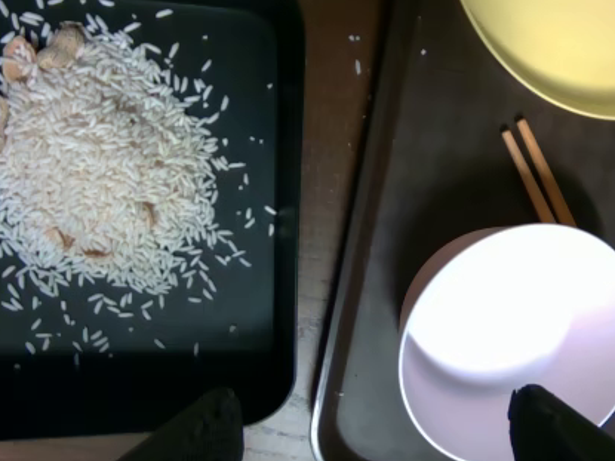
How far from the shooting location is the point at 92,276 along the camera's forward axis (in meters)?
0.232

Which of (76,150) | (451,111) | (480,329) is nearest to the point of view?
(76,150)

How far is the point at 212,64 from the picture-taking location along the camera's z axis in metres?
0.217

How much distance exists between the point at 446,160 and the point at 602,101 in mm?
86

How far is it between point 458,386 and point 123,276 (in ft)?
0.586

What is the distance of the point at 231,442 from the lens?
0.092 metres

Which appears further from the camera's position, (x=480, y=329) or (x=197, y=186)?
(x=480, y=329)

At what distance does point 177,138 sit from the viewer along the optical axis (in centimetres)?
21.7

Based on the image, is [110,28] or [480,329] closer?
[110,28]

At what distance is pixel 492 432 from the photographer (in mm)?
238

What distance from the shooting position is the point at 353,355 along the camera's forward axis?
0.250 m

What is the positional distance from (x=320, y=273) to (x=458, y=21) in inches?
5.37

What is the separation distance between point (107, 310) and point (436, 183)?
16.8 centimetres

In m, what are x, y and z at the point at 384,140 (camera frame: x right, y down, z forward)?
(0.037, -0.043, 0.227)

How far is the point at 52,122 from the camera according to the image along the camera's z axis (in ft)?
0.675

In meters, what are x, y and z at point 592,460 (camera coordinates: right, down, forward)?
(0.038, 0.031, 0.059)

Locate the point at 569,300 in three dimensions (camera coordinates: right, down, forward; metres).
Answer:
(0.139, 0.037, 0.238)

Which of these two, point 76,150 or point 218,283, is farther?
point 218,283

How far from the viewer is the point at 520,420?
0.086 metres

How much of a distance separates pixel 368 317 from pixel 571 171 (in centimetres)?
13.1

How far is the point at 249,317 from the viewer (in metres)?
0.243

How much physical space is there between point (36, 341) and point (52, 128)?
10.1cm

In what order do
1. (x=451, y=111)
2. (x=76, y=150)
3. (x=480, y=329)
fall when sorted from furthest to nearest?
(x=480, y=329) → (x=451, y=111) → (x=76, y=150)
